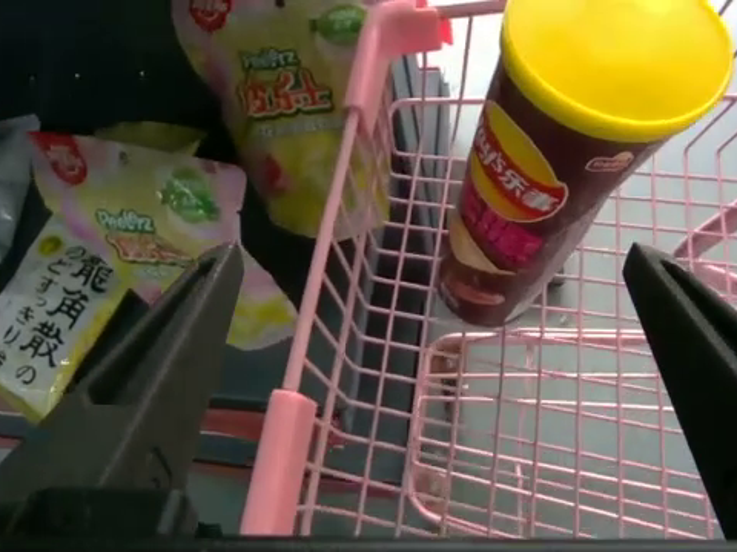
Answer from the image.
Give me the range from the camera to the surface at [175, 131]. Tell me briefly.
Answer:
The surface at [175, 131] lies at roughly 54.9 centimetres from the camera.
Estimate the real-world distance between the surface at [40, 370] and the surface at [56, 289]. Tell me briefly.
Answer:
distance from the surface at [40, 370] to the surface at [56, 289] is roughly 7.5 centimetres
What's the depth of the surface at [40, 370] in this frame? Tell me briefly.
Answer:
The camera is separated from the surface at [40, 370] by 45.7 centimetres.
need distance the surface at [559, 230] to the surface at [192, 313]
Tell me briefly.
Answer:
Measured point to point, the surface at [559, 230] and the surface at [192, 313] are 16.2 centimetres apart.
